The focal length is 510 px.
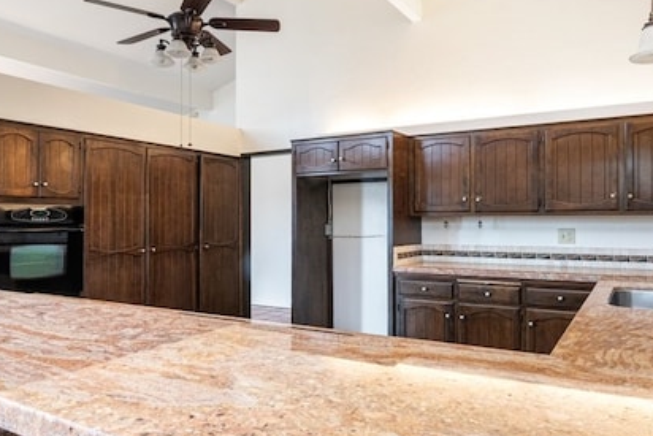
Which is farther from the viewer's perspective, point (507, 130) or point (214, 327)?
point (507, 130)

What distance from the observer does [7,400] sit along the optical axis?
2.86ft

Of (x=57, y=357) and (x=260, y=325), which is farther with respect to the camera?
(x=260, y=325)

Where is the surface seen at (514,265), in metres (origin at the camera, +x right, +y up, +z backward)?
(1.58, -0.40, -4.27)

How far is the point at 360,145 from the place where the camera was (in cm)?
448

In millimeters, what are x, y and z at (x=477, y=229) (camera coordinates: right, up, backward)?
(1341, -98, -4508)

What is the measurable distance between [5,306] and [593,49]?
4.22 m

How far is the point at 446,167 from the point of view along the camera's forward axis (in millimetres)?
4363

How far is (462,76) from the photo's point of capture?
458 cm

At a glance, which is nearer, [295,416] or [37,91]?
[295,416]

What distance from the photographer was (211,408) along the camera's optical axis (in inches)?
31.8

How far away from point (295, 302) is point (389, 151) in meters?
1.82

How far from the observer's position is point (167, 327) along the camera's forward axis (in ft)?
4.68

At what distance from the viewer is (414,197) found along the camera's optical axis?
4.52 meters

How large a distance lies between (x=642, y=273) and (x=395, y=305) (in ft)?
6.08

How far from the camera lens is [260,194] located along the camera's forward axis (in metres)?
6.32

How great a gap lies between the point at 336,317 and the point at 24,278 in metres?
2.84

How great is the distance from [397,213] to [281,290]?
7.80ft

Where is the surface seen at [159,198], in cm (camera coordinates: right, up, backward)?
(-166, 19, -511)

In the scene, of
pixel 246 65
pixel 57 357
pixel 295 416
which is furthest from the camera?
pixel 246 65

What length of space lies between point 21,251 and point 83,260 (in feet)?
1.64

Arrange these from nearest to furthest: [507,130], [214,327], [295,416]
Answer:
1. [295,416]
2. [214,327]
3. [507,130]

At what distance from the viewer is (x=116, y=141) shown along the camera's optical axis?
15.5 feet
